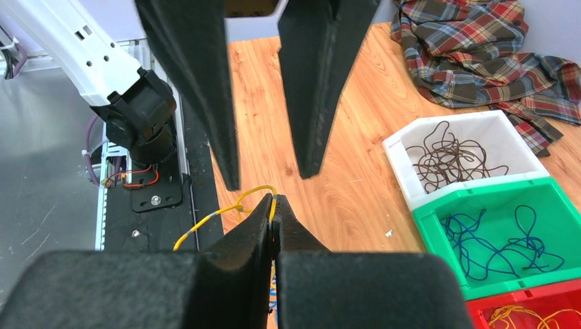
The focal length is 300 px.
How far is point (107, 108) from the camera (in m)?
0.336
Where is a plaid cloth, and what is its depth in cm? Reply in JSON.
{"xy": [458, 35], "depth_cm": 58.9}
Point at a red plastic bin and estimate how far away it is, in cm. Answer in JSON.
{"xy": [543, 295], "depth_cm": 30.6}
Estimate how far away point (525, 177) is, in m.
0.386
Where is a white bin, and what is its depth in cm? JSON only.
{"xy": [485, 127], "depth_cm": 45.6}
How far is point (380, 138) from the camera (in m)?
0.511
